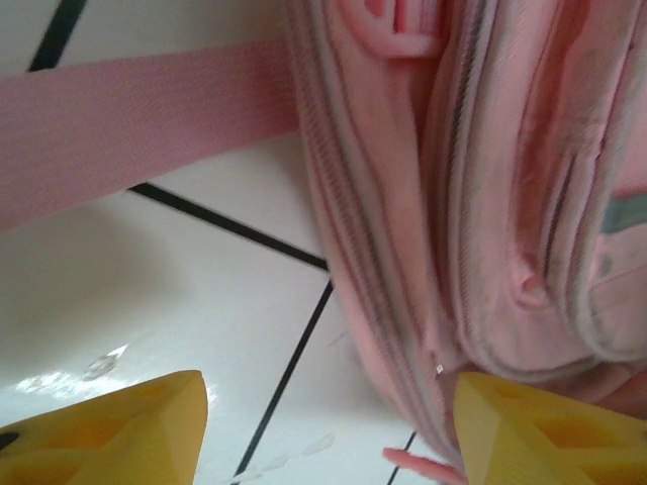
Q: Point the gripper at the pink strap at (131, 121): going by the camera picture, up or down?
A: Up.
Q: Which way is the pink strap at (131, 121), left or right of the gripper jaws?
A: Left.
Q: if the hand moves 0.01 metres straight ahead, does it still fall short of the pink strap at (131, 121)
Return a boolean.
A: True
